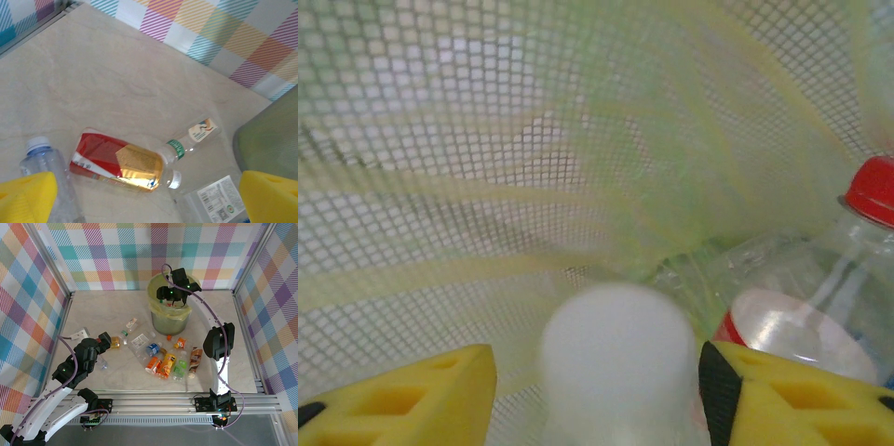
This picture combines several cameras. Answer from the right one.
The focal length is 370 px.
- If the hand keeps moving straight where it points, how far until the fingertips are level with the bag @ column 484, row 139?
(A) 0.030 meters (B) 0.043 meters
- A
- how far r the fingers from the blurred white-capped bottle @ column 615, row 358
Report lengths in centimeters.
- 0.7 centimeters.
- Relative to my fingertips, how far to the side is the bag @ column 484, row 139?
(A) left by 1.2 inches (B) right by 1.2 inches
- A
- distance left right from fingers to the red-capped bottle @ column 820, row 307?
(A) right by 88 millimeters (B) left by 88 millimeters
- A
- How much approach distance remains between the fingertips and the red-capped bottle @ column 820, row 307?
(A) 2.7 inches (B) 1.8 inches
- B
